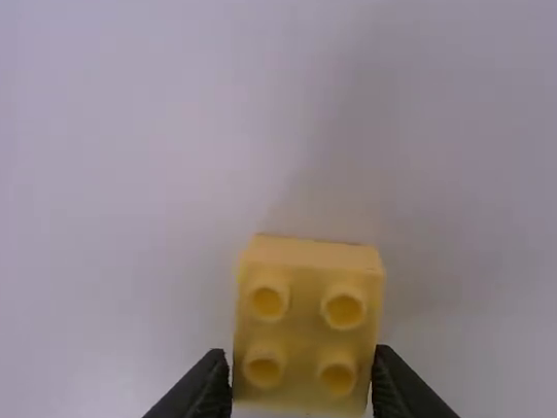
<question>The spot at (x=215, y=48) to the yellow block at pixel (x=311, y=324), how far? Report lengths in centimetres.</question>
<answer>About 6.7 cm</answer>
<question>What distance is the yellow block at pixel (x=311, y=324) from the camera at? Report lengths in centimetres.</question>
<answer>About 8.5 cm</answer>
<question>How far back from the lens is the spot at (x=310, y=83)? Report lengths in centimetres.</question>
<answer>About 9.6 cm</answer>
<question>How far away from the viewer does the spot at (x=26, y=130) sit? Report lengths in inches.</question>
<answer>About 4.1 in</answer>
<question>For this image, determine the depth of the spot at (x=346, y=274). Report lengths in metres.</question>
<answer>About 0.084 m</answer>
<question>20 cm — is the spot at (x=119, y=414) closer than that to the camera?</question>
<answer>Yes</answer>
